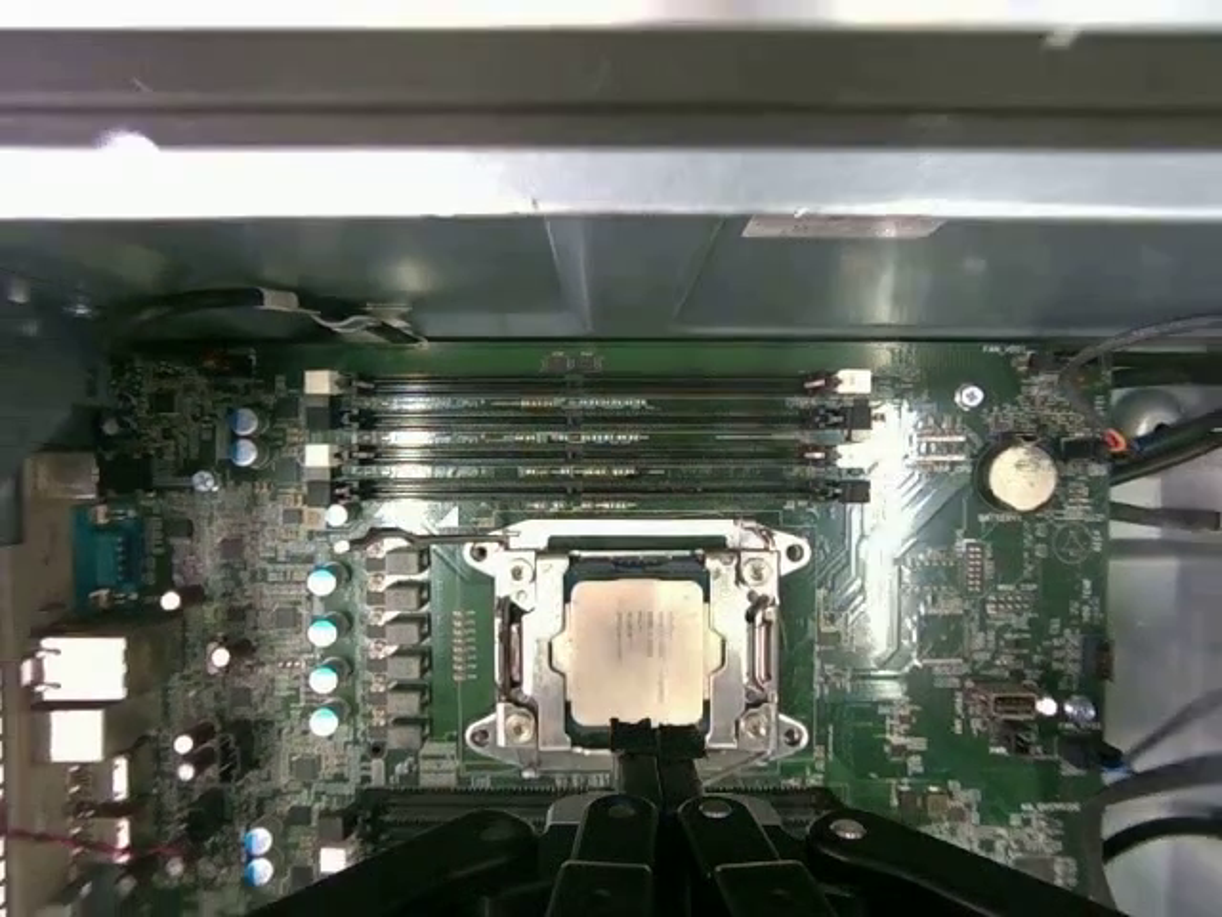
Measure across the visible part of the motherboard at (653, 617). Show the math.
Physical span ≈ 30.5 cm
Opposite edges: (46, 636), (1103, 603)
Apparent span = √((1103 - 46)² + (636 - 603)²) = 1058 px
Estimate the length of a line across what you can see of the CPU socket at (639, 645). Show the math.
Physical span ≈ 8.3 cm
Opposite edges: (497, 645), (778, 645)
Apparent span = 778 - 497 = 281 px
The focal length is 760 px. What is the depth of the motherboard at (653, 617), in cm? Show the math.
Distance from the camera = focal length · physical span / apparent span = 760 · 30.5 / 1058 = 21.9 cm
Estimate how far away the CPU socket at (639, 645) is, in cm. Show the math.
Distance from the camera = focal length · physical span / apparent span = 760 · 8.3 / 281 = 22.4 cm
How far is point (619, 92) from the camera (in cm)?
7.5
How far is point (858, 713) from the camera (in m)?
0.23
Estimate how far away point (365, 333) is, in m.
0.22
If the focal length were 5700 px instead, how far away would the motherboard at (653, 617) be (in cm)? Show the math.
Distance from the camera = focal length · physical span / apparent span = 5700 · 30.5 / 1058 = 164.3 cm
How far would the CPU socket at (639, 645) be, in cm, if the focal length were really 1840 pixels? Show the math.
Distance from the camera = focal length · physical span / apparent span = 1840 · 8.3 / 281 = 54.3 cm
